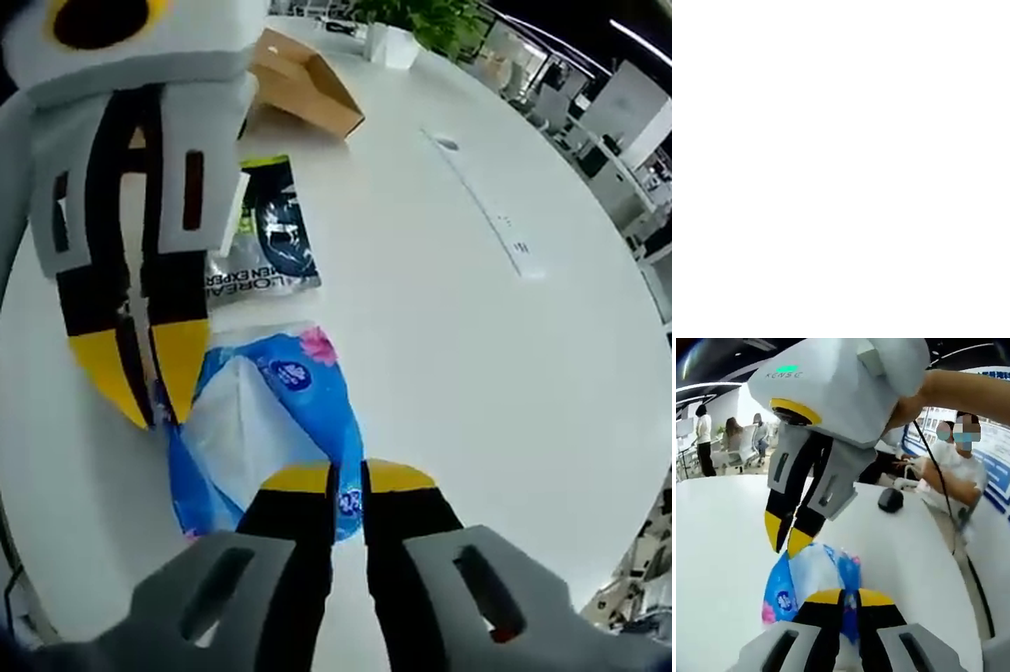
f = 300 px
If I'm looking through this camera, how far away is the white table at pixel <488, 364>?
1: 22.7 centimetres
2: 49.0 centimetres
1
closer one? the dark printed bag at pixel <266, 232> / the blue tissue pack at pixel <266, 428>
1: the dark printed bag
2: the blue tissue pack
2
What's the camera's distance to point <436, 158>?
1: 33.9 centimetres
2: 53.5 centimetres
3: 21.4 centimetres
1
